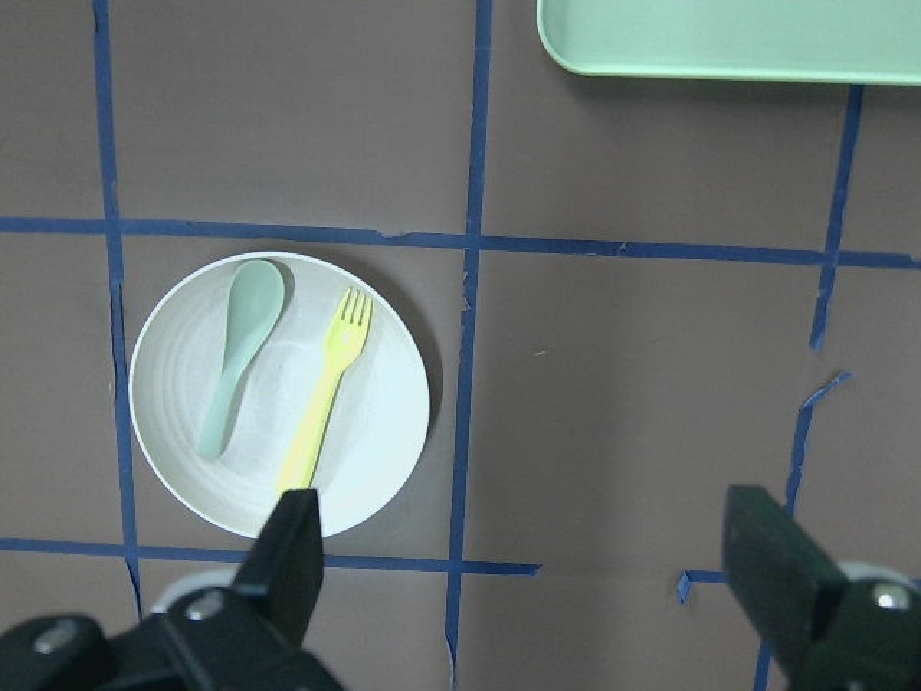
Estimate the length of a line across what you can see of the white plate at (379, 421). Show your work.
Actual span ≈ 19.8 cm
Opposite edges: (130, 394), (428, 394)
Span in the image = 428 - 130 = 298 px
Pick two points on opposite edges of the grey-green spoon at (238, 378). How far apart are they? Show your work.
Actual span ≈ 13.7 cm
Opposite edges: (224, 450), (263, 261)
Span in the image = sqrt((263 - 224)^2 + (450 - 261)^2) = 193 px
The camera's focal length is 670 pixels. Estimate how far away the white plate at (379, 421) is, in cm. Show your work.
Distance from the camera = focal length * actual span / span in the image = 670 * 19.8 / 298 = 44.5 cm
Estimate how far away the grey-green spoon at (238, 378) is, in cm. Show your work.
Distance from the camera = focal length * actual span / span in the image = 670 * 13.7 / 193 = 47.6 cm
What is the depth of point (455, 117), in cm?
43.2
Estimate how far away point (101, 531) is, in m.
0.49
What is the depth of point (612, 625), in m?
0.51
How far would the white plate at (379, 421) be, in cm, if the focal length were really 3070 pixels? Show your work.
Distance from the camera = focal length * actual span / span in the image = 3070 * 19.8 / 298 = 204.0 cm
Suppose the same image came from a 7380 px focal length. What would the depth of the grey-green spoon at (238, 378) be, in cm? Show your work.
Distance from the camera = focal length * actual span / span in the image = 7380 * 13.7 / 193 = 523.9 cm
